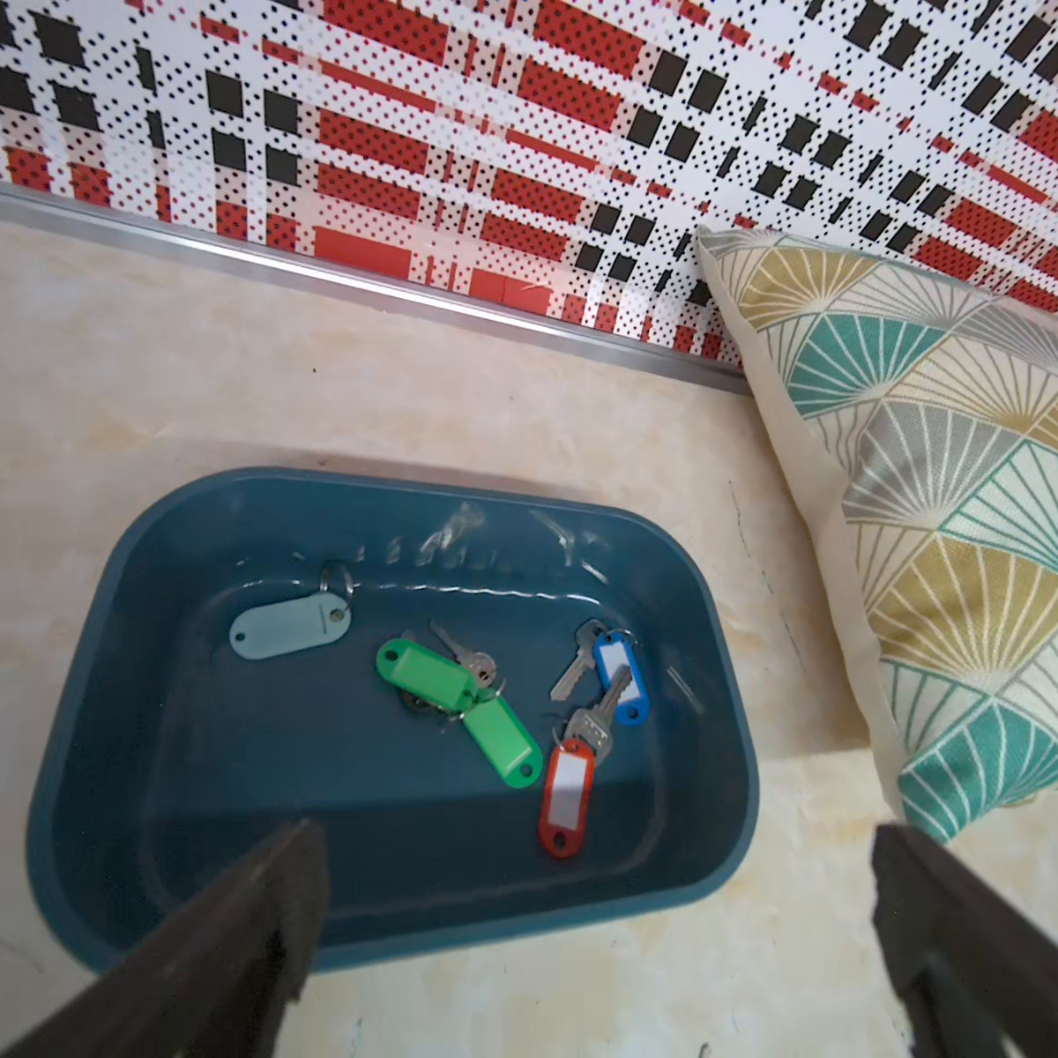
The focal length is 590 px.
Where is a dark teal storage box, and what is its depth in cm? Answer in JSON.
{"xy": [307, 761], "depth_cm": 24.8}
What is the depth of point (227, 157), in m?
0.393
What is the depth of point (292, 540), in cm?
26.5
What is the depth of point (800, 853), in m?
0.317
